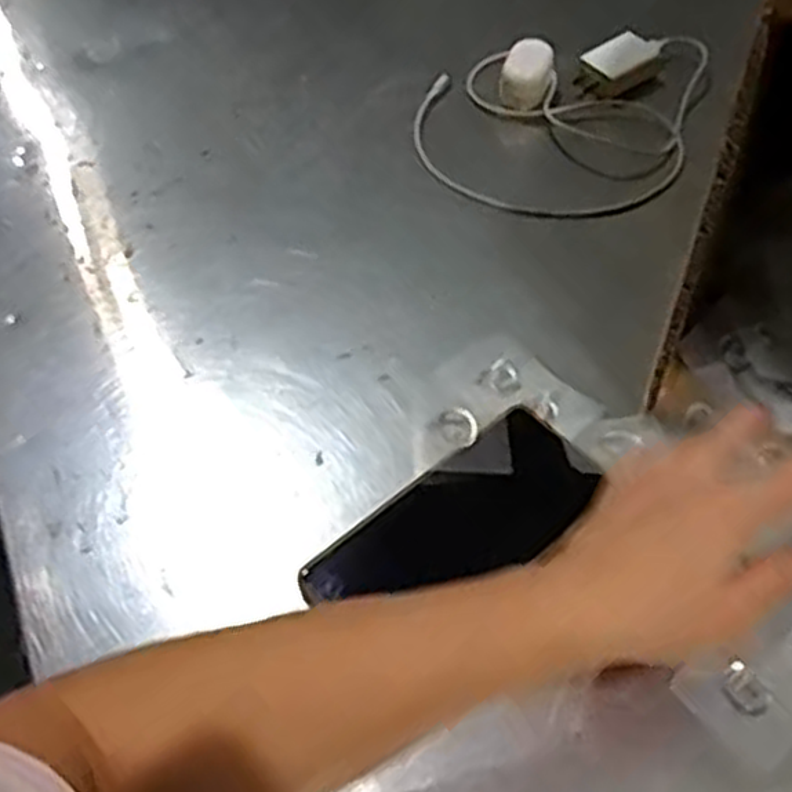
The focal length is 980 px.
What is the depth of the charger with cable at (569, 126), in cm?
72.8
